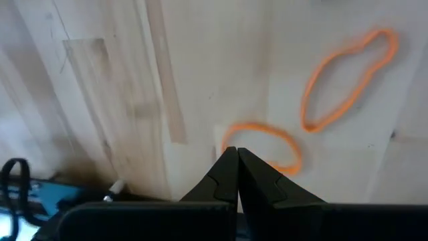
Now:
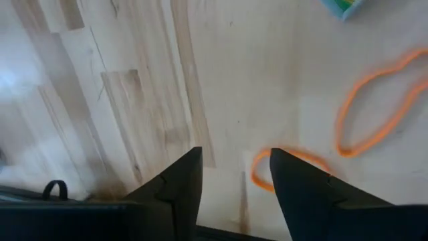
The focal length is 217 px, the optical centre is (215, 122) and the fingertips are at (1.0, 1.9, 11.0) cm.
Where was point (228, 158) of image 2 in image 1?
[199, 133]
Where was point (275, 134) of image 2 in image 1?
[245, 110]
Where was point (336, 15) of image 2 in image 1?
out of view
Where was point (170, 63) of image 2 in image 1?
[140, 33]
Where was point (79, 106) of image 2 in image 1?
[39, 77]
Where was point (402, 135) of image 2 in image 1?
[360, 111]
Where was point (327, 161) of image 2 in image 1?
[293, 136]
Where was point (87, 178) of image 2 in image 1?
[52, 156]
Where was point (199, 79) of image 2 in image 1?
[170, 52]
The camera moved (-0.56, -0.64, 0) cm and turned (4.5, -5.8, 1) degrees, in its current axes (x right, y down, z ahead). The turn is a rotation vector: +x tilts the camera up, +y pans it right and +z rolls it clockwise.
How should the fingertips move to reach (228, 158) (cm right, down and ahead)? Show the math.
Same point in image 1: (199, 133)
Lens distortion: small
Corrected for the turn = (199, 133) rotated by (-4.5, 5.8, -1) degrees = (221, 150)
Shift in y = 150 − 158 = -8 px, too small to triangulate
Depth by eye ≈ 19.5 cm
Right of the camera = (x − centre x) × depth ÷ focal length = (228 − 215) × 19.5 ÷ 217 = 1.2 cm
Down from the camera = (y − centre y) × depth ÷ focal length = (158 − 122) × 19.5 ÷ 217 = 3.2 cm
Offset = (right, down, depth) − fingertips = (1.2, 3.2, 19.5) − (1.0, 1.9, 11.0) = (0.2, 1.3, 8.5) cm
Between the fingers? no
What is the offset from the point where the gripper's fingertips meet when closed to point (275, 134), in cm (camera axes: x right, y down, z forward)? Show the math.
Same point in image 1: (245, 110)
Lens distortion: small
Corrected for the turn = (245, 110) rotated by (-4.5, 5.8, -1) degrees = (268, 126)
Shift in y = 126 − 134 = -8 px, too small to triangulate
Depth by eye ≈ 17.0 cm
Right of the camera = (x − centre x) × depth ÷ focal length = (275 − 215) × 17.0 ÷ 217 = 4.7 cm
Down from the camera = (y − centre y) × depth ÷ focal length = (134 − 122) × 17.0 ÷ 217 = 0.9 cm
Offset = (right, down, depth) − fingertips = (4.7, 0.9, 17.0) − (1.0, 1.9, 11.0) = (3.7, -1.0, 6.0) cm
Between the fingers? no
